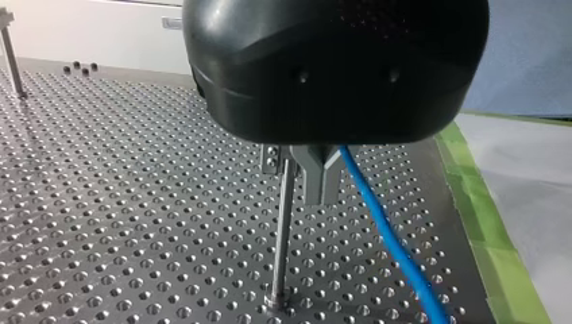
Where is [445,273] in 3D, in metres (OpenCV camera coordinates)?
(0.125, 0.079, 0.331)

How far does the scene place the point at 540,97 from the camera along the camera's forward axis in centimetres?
70.6

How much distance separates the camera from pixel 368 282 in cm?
30.9

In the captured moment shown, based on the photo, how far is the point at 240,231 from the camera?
34.8 centimetres

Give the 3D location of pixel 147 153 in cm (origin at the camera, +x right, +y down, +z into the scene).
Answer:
(-15.7, -2.4, 45.0)

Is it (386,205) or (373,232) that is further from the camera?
(386,205)

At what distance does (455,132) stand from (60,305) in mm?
506

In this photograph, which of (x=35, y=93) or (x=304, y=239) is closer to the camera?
(x=304, y=239)

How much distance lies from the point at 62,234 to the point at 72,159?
0.12 m

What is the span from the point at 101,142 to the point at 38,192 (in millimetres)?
107

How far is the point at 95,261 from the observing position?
0.998 ft

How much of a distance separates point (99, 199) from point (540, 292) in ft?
1.23

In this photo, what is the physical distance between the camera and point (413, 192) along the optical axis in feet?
1.40

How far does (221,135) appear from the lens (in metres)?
0.50

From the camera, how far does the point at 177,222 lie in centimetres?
35.2

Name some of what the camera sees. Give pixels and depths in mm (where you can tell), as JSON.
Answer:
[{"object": "thin post", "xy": [279, 236], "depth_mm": 255}, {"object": "cable", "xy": [393, 243]}]

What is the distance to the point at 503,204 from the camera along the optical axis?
1.399ft

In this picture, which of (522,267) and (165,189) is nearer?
(522,267)
